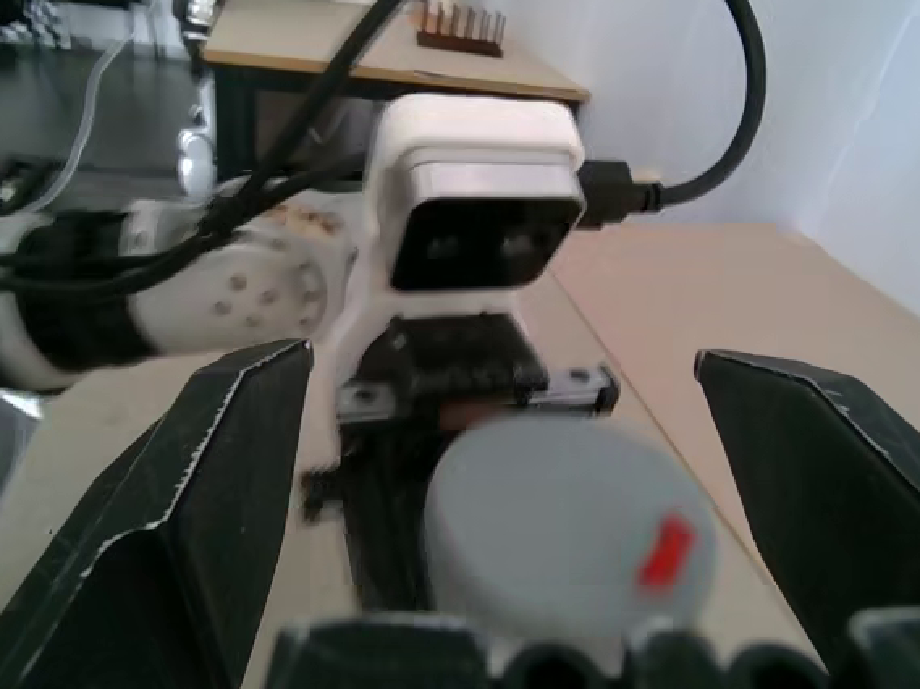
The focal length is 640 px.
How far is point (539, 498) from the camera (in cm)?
10.7
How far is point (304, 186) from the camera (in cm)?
17.1
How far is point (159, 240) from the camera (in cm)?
22.4
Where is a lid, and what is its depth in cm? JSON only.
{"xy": [573, 536], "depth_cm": 10.1}
